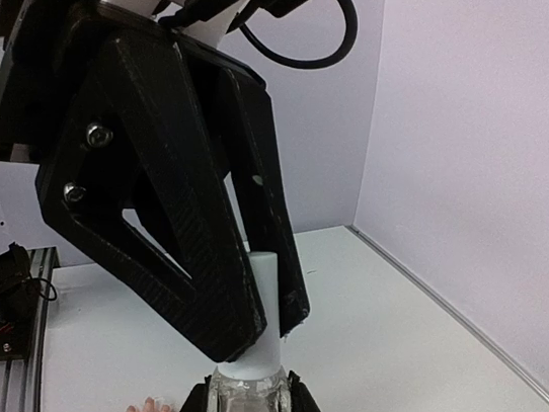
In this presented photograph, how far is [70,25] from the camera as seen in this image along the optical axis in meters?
0.068

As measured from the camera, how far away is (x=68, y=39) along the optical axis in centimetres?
6.9

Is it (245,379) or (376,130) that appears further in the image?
(376,130)

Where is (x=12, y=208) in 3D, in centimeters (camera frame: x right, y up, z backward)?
(-52.4, 0.0, -56.5)

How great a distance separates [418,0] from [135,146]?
0.785m

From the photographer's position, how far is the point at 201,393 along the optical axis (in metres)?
0.080

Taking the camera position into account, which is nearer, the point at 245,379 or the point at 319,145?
the point at 245,379

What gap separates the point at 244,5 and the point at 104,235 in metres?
0.098

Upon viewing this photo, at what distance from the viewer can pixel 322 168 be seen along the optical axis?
844mm

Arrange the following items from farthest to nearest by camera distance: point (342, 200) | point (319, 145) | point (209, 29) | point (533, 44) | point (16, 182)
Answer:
point (342, 200)
point (319, 145)
point (16, 182)
point (533, 44)
point (209, 29)

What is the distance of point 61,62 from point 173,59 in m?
0.030

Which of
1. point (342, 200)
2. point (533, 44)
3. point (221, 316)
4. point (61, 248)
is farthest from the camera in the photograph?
point (342, 200)

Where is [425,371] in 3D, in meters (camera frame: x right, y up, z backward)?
(0.242, -0.256, -0.474)

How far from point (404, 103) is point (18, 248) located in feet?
2.602

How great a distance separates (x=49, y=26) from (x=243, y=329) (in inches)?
3.49

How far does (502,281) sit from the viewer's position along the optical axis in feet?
1.768

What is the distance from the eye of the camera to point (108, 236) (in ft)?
0.288

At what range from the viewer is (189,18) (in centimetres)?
9.9

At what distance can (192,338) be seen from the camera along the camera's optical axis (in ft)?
0.245

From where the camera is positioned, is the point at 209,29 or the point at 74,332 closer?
the point at 209,29

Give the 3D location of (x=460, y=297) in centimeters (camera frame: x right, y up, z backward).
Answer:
(38.2, -18.2, -63.1)

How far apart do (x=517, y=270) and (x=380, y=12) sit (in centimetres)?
63.5

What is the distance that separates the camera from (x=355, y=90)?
789mm
